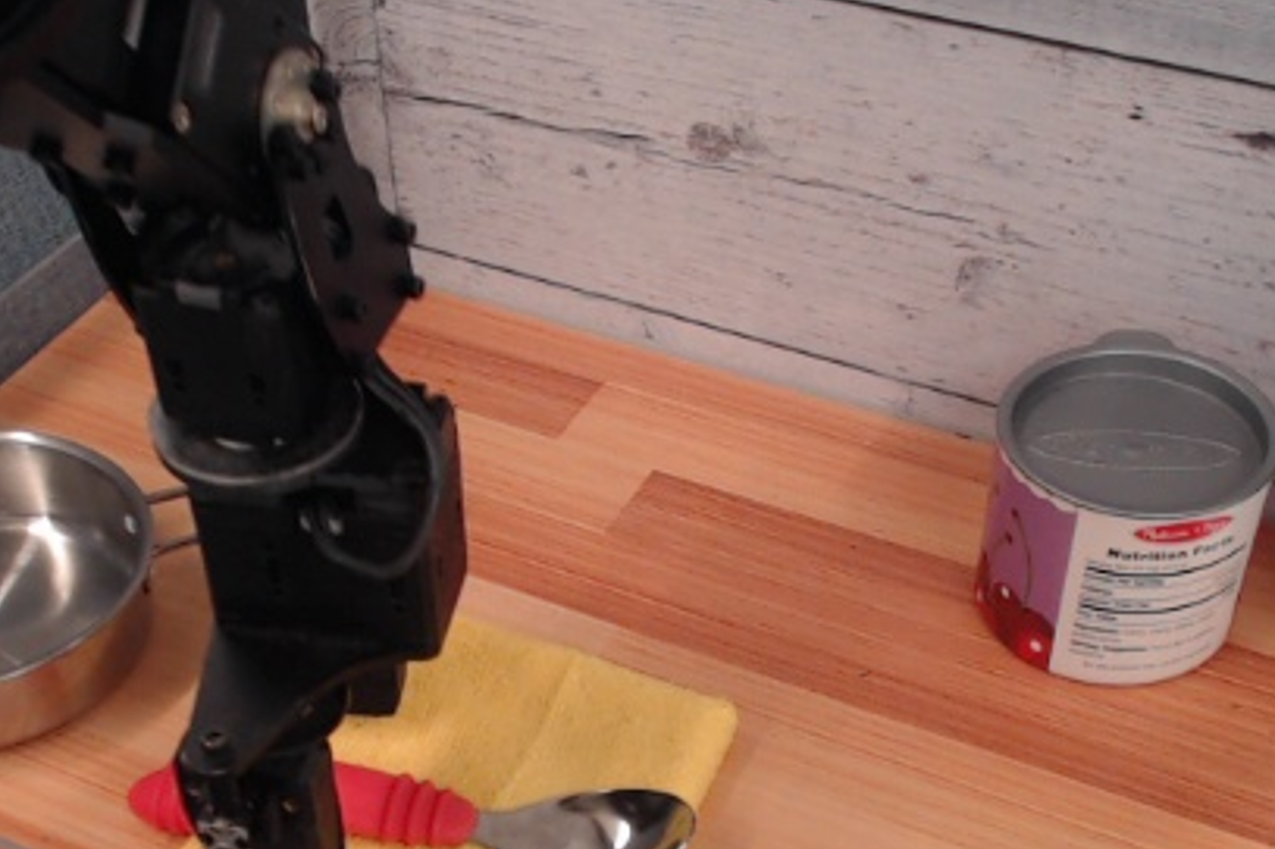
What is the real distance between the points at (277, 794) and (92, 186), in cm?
12.2
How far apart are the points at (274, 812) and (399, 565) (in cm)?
6.0
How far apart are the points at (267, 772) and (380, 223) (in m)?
0.11
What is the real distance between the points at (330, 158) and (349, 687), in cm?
16.5
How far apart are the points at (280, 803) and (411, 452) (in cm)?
7.9
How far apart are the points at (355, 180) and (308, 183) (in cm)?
2.0
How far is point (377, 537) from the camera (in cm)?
35.7
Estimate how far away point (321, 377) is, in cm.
35.0
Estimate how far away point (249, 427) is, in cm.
34.6
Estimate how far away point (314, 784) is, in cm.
37.8
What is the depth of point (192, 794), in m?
0.38
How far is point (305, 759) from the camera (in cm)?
37.7
